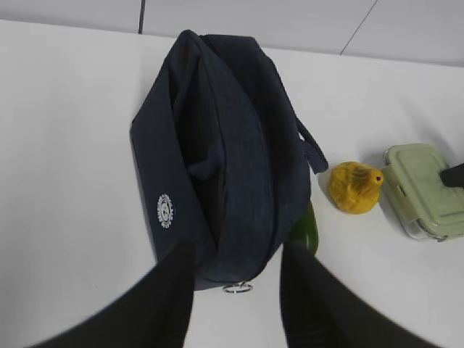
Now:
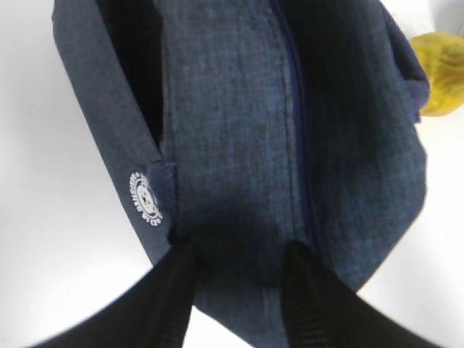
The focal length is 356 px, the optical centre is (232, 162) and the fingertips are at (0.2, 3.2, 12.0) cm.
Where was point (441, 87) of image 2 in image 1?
[355, 190]
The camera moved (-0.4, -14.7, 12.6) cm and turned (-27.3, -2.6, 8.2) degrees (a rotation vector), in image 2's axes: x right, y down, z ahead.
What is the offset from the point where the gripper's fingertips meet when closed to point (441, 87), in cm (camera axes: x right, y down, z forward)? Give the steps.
In image 1: (355, 190)
Lens distortion: small
Corrected for the turn = (355, 190) rotated by (27.3, 2.6, -8.2) degrees = (376, -11)
Shift in y = -11 - 87 = -98 px
Pixels from centre = -11 - 162 = -173 px
Depth = (focal length · move down - pixels from centre · move ahead) / shift = (356 · (-14.7) - (-173) · 12.6) / (-98) = (-5233.2 - (-2179.8)) / (-98) = -3053.4 / (-98) = 31.2 cm
Right of the camera ≈ 18.2 cm
Down from the camera ≈ -6.5 cm
Offset = (right, down, depth) - fingertips = (18.2, -6.5, 31.2) - (0.2, 3.2, 12.0) = (18.0, -9.7, 19.2) cm
Would closing now pinch that exact spot? no
